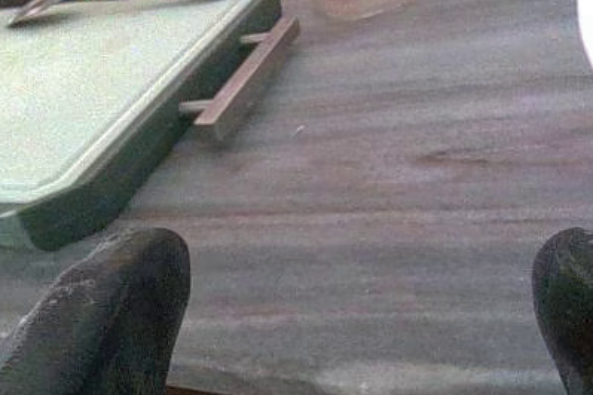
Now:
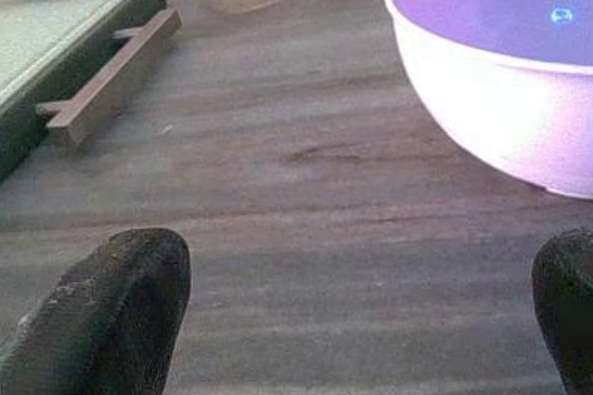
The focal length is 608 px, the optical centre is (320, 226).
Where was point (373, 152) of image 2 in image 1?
[502, 156]
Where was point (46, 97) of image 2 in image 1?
[187, 97]
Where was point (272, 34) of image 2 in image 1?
[388, 41]
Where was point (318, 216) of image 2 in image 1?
[455, 214]
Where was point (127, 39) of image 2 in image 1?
[255, 43]
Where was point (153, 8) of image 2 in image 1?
[272, 14]
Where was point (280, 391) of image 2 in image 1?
[436, 369]
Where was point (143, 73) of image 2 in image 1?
[269, 76]
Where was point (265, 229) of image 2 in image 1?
[405, 224]
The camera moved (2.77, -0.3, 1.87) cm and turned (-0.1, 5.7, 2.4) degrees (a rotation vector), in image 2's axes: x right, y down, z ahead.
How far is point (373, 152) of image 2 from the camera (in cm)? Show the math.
In image 1: (502, 156)
Lens distortion: small
Without the rotation = (502, 156) rotated by (0.1, -5.7, -2.4) degrees = (435, 150)
Disparity in x = 435 - 373 = 62 px
Pixels from centre = 435 - 320 = 115 px
Depth = (focal length * move right - pixels from centre * move ahead) / disparity = (608 * 2.77 - 115 * 1.87) / 62 = (1684.16 - 215.05) / 62 = 1469.11 / 62 = 23.7 cm
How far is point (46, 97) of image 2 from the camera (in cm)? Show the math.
In image 1: (187, 97)
Lens distortion: small
Without the rotation = (187, 97) rotated by (0.1, -5.7, -2.4) degrees = (116, 99)
Disparity in x = 116 - 46 = 70 px
Pixels from centre = 116 - 320 = -204 px
Depth = (focal length * move right - pixels from centre * move ahead) / disparity = (608 * 2.77 - (-204) * 1.87) / 70 = (1684.16 - (-381.48)) / 70 = 2065.64 / 70 = 29.5 cm
